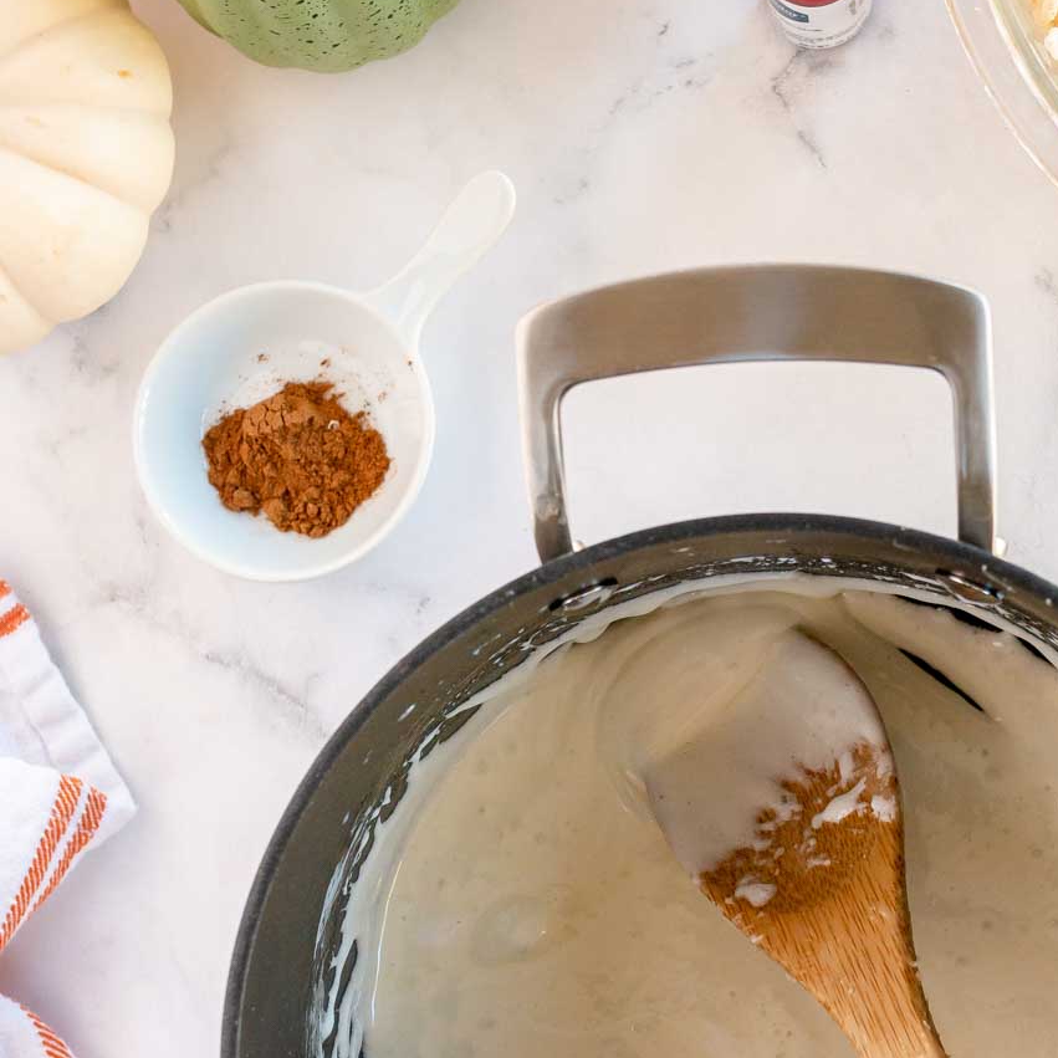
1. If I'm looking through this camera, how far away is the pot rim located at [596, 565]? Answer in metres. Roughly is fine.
0.53 metres
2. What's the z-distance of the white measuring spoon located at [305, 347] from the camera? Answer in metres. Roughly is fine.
0.65 metres
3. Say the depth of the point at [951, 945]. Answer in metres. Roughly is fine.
0.62 metres
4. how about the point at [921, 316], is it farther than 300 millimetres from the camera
Yep
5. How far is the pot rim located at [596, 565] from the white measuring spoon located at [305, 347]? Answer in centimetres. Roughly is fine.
16 centimetres
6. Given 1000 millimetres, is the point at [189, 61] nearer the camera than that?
Yep
